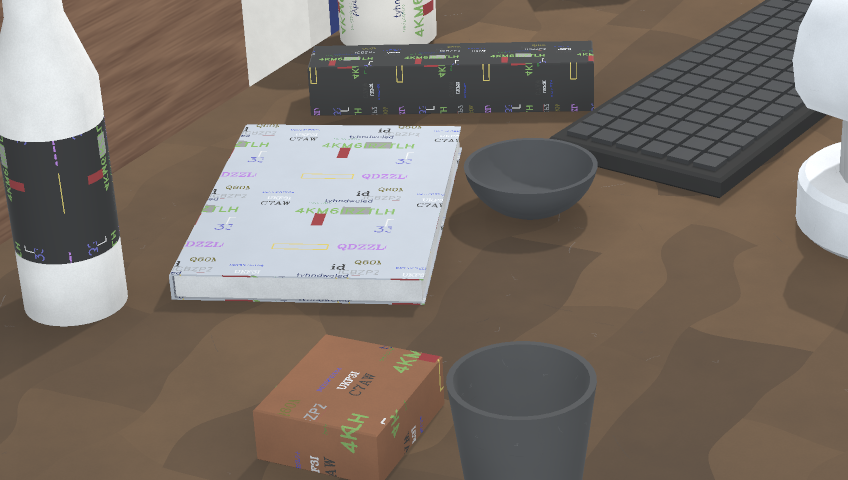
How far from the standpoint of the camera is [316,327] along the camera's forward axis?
1.01 meters

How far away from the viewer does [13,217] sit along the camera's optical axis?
100.6 centimetres

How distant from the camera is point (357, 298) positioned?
103.5 centimetres

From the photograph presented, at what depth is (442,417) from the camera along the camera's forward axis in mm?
923

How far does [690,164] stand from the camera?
3.774 feet

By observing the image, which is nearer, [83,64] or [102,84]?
[83,64]

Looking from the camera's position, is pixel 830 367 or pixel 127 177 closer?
pixel 830 367

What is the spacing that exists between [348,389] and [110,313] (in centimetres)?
20.2

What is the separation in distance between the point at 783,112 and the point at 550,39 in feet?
0.81

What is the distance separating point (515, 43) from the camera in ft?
4.24

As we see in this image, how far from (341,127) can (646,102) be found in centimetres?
21.1

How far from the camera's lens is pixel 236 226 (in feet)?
3.58

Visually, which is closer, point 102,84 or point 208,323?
point 208,323

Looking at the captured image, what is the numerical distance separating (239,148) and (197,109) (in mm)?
701

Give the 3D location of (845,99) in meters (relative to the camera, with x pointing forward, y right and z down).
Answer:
(1.035, 0.243, -0.081)

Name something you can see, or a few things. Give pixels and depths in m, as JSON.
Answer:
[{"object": "keyboard", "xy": [707, 107], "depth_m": 1.224}, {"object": "box", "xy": [451, 78], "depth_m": 1.263}]

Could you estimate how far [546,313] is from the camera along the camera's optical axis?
1.01 metres

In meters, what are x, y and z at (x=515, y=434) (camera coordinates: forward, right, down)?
(0.774, 0.039, 0.084)
